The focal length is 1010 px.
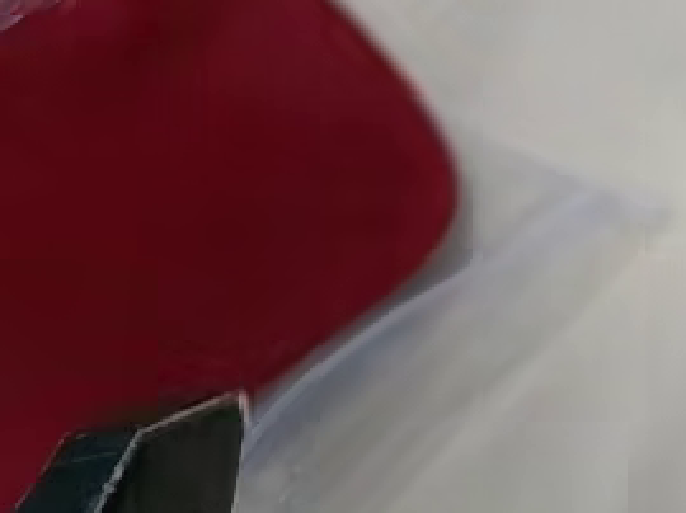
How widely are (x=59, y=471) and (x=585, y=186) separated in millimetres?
157

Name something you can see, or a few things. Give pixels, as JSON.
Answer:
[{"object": "brim", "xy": [308, 153]}]

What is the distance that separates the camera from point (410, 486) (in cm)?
17.6

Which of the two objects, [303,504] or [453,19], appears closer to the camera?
[303,504]

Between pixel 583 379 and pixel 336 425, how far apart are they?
47 millimetres

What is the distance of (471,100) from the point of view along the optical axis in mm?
234

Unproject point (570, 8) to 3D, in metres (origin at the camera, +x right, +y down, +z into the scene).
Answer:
(0.056, -0.060, 0.247)

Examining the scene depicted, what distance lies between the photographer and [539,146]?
0.221 metres

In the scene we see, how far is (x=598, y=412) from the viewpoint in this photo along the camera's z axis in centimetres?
17.6

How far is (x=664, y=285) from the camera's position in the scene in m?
0.190

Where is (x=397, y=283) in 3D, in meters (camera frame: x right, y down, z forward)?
(0.011, 0.006, 0.206)

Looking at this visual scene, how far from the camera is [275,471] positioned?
0.184 m

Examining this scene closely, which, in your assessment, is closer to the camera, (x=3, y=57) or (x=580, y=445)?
(x=580, y=445)

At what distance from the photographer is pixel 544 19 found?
24.8 centimetres

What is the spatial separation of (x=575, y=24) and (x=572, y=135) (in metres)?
0.038

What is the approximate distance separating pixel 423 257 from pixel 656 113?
62 millimetres

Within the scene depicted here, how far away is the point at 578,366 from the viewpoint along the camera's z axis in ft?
0.601
